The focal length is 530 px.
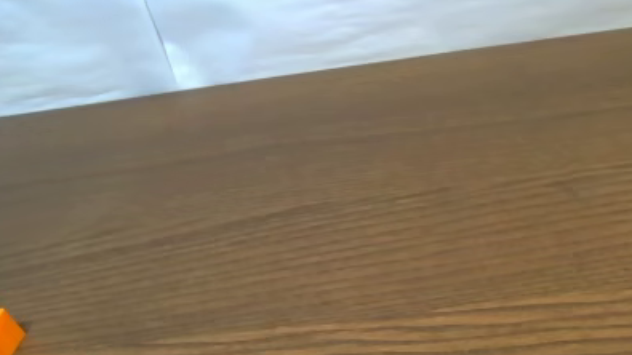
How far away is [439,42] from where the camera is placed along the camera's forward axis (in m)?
0.610

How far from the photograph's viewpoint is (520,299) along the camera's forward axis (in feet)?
0.986

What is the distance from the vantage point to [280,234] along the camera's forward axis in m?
0.397

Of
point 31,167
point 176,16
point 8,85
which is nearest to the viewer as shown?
point 31,167

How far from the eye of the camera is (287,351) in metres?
0.304

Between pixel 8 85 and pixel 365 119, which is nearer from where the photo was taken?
pixel 365 119

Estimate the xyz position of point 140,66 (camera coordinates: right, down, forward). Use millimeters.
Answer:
(-204, -129, 650)

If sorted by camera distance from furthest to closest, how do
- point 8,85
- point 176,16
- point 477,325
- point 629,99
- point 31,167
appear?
point 8,85, point 176,16, point 31,167, point 629,99, point 477,325

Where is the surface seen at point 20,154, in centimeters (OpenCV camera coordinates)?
(-31.6, -2.3, 59.7)

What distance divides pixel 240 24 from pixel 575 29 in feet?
1.249

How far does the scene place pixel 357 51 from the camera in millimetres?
623

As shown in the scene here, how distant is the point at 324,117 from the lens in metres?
0.540

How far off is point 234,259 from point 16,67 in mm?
446

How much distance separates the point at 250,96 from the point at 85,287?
0.295m

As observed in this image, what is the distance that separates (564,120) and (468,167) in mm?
109

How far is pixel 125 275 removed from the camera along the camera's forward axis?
0.392 meters

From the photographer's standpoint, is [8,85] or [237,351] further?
[8,85]

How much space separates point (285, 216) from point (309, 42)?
276 mm

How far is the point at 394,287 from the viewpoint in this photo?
1.083 feet

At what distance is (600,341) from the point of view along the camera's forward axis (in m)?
0.265

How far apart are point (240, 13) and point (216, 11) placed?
2.6 cm

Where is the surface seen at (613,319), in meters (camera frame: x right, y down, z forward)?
(0.168, 0.080, 0.275)

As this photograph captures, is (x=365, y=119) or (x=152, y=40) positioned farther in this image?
(x=152, y=40)
